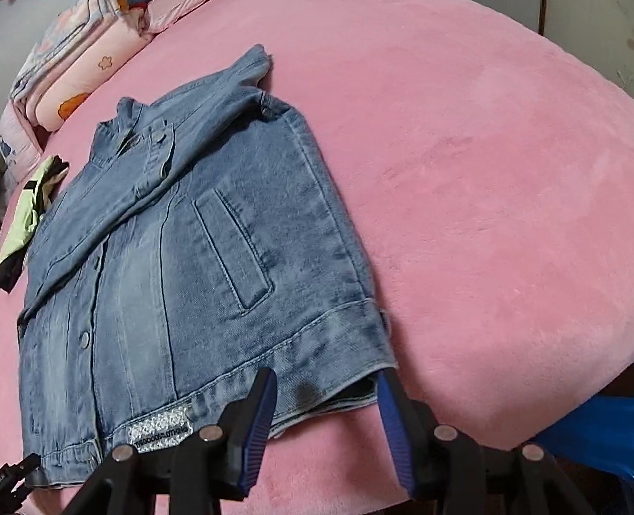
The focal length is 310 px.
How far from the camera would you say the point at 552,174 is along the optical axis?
158 mm

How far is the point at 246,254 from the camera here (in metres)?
0.205

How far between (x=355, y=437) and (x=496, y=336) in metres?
0.092

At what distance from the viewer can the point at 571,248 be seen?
0.135 metres

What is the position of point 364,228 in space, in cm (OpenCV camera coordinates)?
(2.9, -1.8, 19.0)

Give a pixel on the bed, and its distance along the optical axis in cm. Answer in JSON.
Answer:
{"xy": [500, 177], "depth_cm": 17.3}

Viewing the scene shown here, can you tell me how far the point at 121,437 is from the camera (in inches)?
6.70

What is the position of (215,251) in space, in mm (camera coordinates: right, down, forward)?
(-75, -6, 217)

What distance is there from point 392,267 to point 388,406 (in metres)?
0.096

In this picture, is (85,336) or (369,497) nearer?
(369,497)

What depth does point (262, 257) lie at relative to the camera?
19.8cm

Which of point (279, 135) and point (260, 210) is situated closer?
point (260, 210)

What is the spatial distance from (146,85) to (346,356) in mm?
771

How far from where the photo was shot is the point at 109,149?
43.6 centimetres

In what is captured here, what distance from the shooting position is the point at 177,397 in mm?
174

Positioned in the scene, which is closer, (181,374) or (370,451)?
(370,451)

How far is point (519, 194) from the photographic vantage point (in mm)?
163

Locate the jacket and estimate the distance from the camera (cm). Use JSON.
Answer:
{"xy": [206, 262], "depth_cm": 21.5}

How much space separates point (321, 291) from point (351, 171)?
0.099 metres
